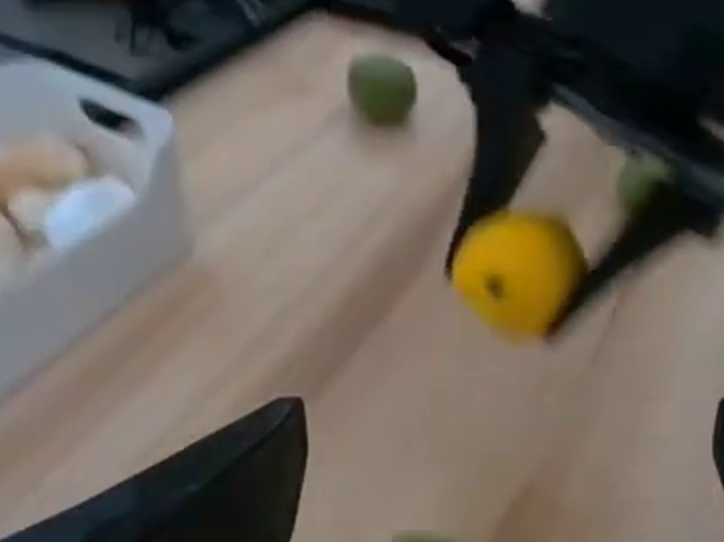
**Question:** I'd like to know the width of the yellow fruit at (521,257).
**Answer:** Best guess: 0.047m.

**Question:** Report the depth value at the yellow fruit at (521,257).
**Answer:** It's 0.249m away.

